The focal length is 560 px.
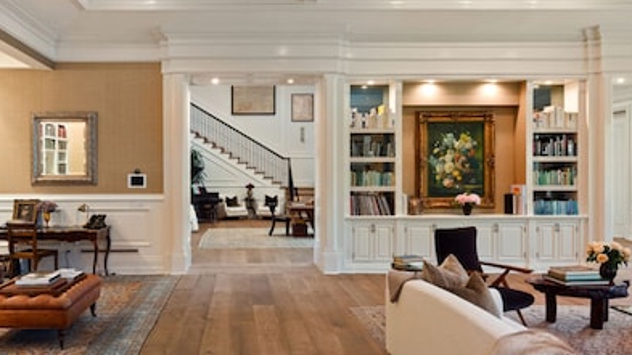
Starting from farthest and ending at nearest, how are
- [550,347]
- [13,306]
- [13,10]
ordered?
[13,10] > [13,306] > [550,347]

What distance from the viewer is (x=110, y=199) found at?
24.8 feet

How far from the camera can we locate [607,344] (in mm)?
4679

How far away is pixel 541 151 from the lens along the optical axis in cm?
853

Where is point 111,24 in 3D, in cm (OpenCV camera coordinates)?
(-260, -194, 697)

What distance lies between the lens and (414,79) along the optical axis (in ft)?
26.7

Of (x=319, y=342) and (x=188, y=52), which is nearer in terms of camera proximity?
(x=319, y=342)

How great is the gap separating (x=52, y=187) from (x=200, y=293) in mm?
2943

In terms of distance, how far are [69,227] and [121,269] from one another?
915 millimetres

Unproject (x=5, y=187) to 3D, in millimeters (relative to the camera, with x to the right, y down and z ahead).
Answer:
(-4389, 130, 7486)

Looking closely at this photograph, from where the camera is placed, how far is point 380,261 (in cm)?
797

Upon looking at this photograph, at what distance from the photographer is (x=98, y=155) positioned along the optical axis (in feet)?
25.0

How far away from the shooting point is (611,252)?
4.99m

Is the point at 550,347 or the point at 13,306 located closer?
the point at 550,347

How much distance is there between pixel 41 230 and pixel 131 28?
9.35ft

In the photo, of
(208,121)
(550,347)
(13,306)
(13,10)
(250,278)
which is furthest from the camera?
(208,121)

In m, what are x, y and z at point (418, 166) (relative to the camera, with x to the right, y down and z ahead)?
(1.50, -0.15, 8.55)

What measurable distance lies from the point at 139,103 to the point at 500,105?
521 centimetres

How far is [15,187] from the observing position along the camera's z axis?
7.50m

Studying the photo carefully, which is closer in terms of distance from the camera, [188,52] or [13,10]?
[13,10]

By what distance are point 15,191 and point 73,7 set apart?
2.90m

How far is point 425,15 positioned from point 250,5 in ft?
6.91

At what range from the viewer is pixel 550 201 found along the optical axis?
841 centimetres
